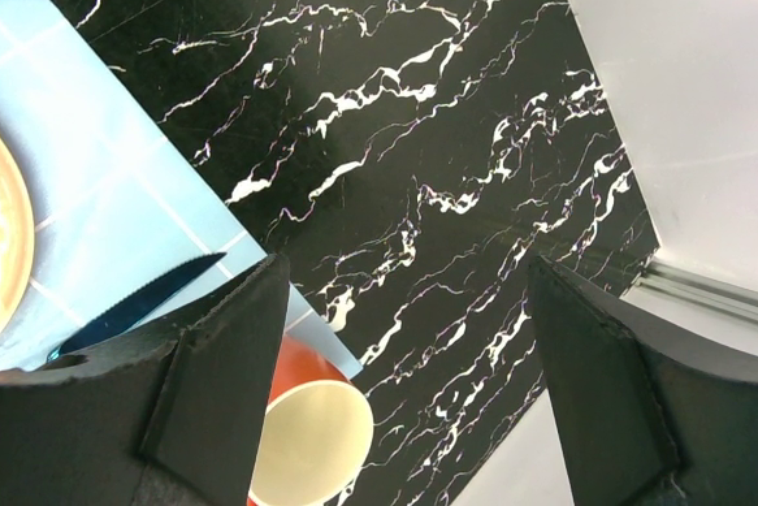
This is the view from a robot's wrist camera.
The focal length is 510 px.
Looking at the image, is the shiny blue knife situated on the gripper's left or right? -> Left
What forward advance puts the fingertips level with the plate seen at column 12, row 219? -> Approximately 91 mm
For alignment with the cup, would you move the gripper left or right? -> Left
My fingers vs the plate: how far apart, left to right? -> 219 mm left
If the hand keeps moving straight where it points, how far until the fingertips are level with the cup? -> Approximately 14 mm
